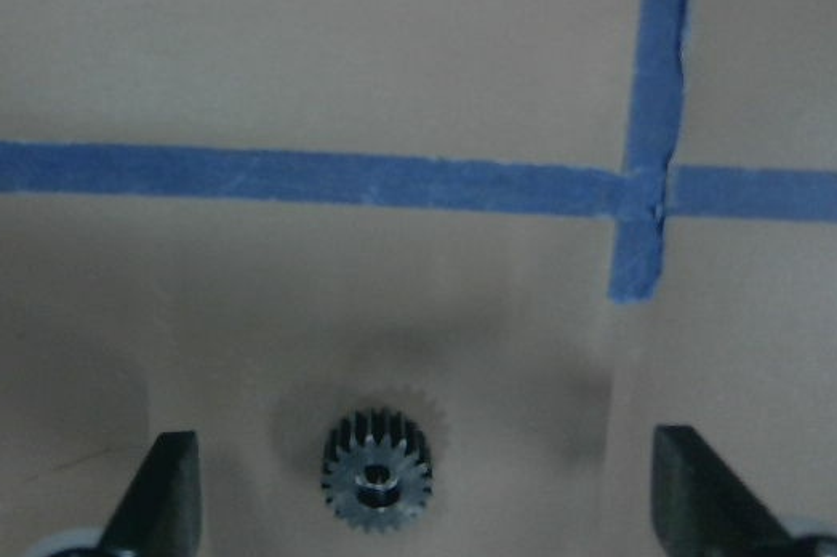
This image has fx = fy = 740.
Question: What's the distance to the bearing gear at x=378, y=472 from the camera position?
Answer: 147 mm

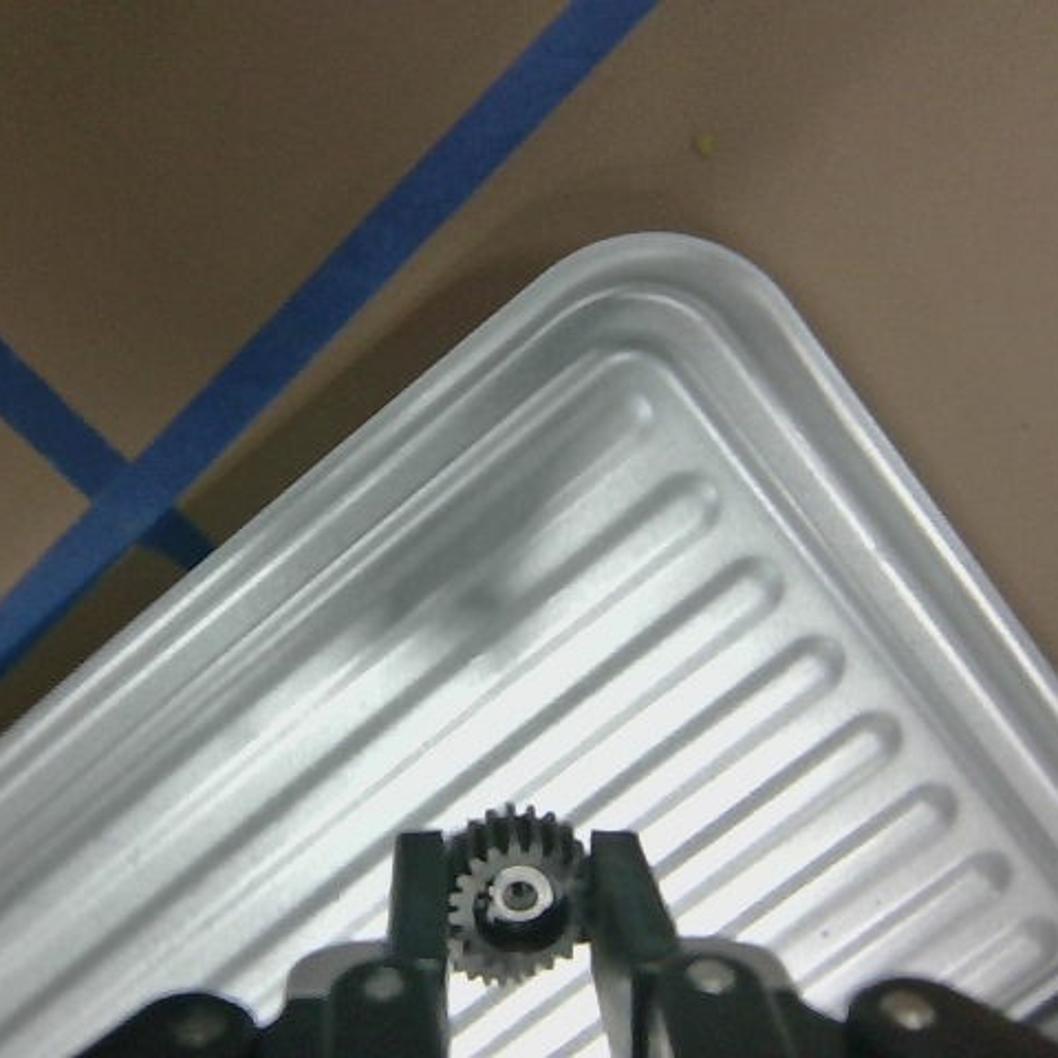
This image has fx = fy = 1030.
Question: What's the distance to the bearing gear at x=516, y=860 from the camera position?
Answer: 145 mm

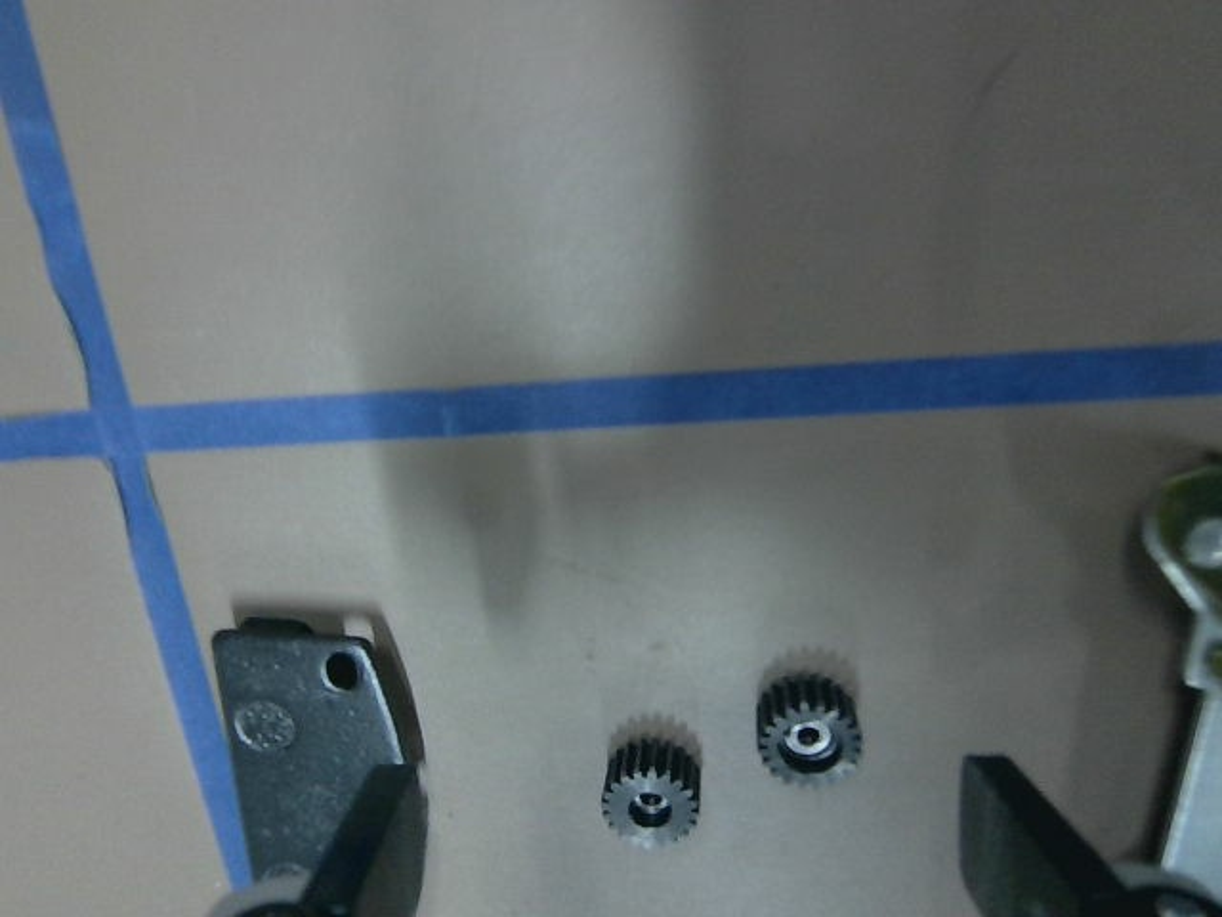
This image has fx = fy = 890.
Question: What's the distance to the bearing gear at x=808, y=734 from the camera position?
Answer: 204 mm

